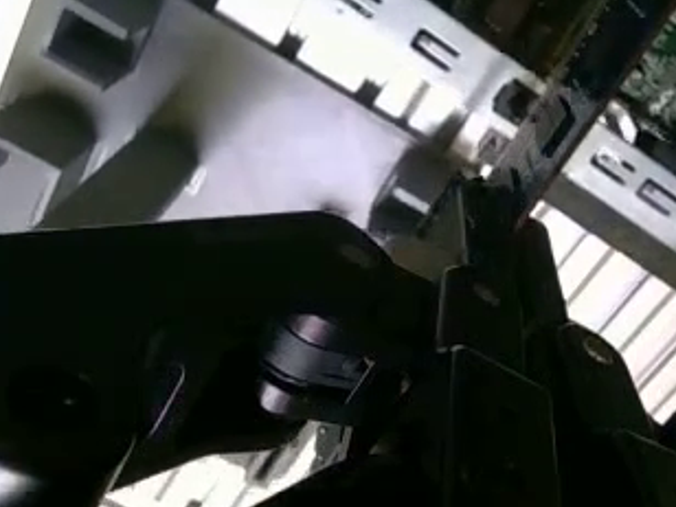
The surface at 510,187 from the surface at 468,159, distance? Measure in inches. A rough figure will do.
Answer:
10 in
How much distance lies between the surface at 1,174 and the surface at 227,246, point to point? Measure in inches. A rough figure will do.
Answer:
14 in
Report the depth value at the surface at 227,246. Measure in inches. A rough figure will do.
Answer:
4 in
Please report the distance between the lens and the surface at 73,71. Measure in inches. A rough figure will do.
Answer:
14 in
